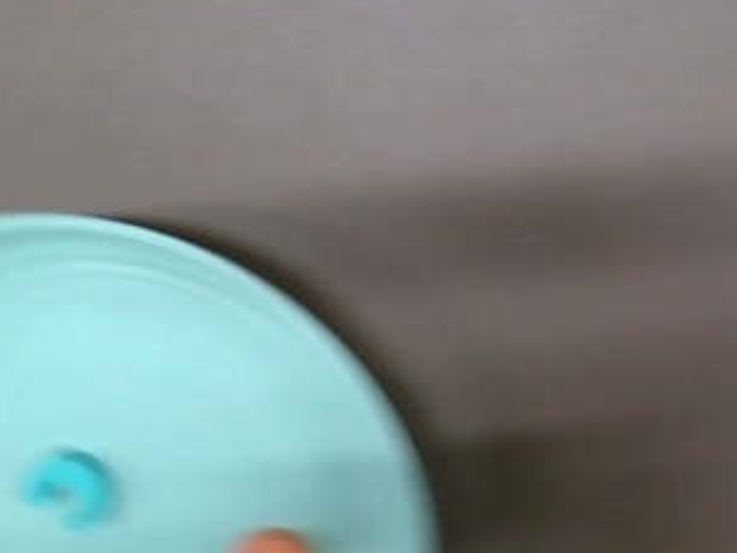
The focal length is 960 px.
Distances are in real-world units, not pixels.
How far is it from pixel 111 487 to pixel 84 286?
63mm

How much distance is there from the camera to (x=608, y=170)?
0.27 m

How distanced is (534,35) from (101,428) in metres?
0.17

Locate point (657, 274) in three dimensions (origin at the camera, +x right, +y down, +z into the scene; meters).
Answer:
(0.085, -0.001, 0.271)

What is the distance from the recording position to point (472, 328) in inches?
11.08

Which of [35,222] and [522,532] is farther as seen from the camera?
[522,532]

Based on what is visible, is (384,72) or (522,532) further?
(522,532)

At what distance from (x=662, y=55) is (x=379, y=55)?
79 mm

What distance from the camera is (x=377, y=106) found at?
27.3cm

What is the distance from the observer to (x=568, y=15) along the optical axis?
0.856 ft

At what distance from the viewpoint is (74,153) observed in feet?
0.95

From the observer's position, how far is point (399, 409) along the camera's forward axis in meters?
0.29

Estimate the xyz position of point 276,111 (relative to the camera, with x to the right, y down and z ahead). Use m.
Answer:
(-0.025, -0.046, 0.278)

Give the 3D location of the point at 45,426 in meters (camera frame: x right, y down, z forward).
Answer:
(-0.095, 0.045, 0.300)

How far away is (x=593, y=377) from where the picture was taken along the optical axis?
0.28 metres

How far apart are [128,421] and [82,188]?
7.0cm

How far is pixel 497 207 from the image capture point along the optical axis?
274mm

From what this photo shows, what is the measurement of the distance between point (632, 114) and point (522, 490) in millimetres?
118

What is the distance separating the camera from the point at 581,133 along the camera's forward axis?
0.27 m

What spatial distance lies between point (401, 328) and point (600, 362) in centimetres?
6.0
